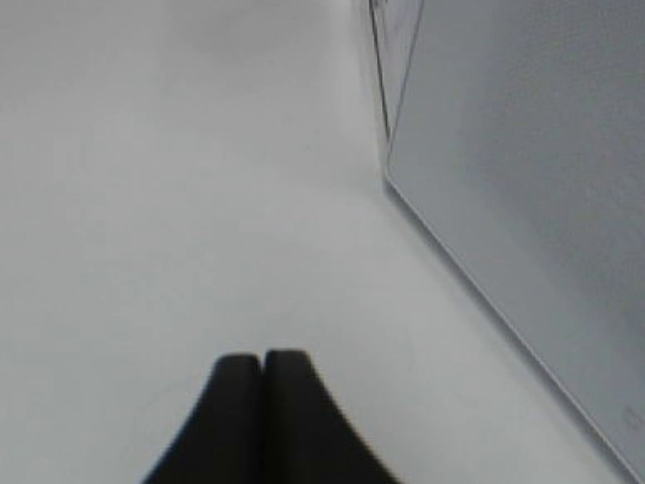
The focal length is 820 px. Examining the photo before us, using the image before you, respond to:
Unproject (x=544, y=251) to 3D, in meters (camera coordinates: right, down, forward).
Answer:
(0.097, 0.004, 0.369)

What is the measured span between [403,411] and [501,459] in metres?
0.05

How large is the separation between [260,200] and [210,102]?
0.305ft

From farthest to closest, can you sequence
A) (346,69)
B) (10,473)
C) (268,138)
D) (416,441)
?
1. (346,69)
2. (268,138)
3. (416,441)
4. (10,473)

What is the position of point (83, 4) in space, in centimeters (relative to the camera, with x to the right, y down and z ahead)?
(-17.2, -17.1, 58.5)

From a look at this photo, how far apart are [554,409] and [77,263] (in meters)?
0.25

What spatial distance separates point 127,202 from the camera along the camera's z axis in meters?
0.46

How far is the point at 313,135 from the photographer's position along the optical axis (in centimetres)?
50.6

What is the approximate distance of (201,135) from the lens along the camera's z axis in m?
0.50

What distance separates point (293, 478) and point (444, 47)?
32.1cm

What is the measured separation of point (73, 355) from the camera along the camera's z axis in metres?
0.39

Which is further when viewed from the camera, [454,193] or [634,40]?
[454,193]

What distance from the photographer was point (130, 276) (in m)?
0.42

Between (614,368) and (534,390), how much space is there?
49 mm

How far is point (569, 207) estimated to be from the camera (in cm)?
34.5

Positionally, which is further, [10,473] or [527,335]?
[527,335]

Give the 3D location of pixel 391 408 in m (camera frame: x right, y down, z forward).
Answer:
(0.032, 0.077, 0.382)

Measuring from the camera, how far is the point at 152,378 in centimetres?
38.2

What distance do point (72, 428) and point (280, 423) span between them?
288 mm

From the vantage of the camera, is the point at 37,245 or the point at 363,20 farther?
the point at 363,20

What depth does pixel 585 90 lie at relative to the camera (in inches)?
12.48

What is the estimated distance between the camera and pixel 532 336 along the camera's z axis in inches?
15.81

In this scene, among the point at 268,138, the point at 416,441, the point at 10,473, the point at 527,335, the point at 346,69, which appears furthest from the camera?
the point at 346,69
